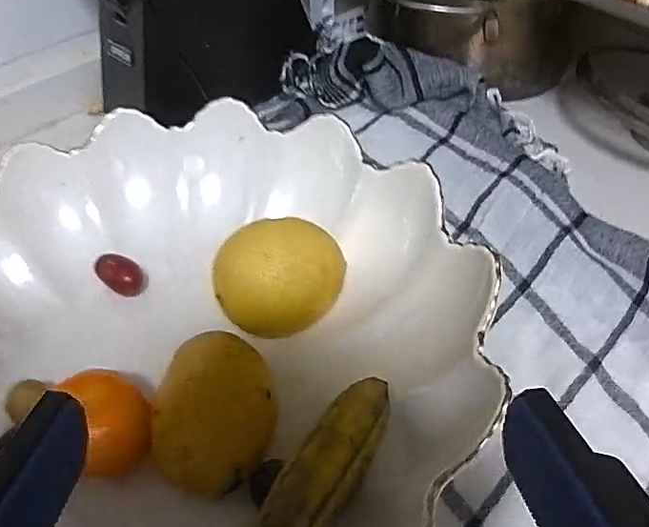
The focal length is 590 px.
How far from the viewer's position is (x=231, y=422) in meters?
0.21

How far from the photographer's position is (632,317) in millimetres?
287

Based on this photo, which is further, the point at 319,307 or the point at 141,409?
the point at 319,307

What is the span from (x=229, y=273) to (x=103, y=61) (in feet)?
0.87

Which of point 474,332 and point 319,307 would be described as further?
point 319,307

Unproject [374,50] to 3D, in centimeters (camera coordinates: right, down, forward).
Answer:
(4.1, -16.9, 44.4)

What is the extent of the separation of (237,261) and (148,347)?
70 mm

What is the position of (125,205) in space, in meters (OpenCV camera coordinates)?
(-0.113, -0.032, 0.320)

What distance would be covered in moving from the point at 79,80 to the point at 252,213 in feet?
0.80

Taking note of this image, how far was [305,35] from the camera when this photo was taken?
1.474ft

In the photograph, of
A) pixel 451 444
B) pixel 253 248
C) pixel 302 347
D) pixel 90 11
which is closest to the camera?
pixel 451 444

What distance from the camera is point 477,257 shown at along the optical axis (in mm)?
235

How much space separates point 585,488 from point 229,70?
39.8cm

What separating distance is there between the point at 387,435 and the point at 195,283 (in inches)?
5.37

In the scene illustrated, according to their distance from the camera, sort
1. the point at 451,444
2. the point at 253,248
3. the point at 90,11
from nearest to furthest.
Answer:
the point at 451,444 < the point at 253,248 < the point at 90,11

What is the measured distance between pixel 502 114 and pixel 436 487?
32.5cm

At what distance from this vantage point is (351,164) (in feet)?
0.98

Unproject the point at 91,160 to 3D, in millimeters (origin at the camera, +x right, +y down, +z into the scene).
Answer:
(-133, -58, 313)

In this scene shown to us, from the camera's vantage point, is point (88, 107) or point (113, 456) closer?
point (113, 456)

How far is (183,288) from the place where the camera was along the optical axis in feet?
1.01

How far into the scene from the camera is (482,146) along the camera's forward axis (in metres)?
0.40

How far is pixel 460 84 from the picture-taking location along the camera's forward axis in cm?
42.5

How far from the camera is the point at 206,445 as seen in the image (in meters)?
0.20
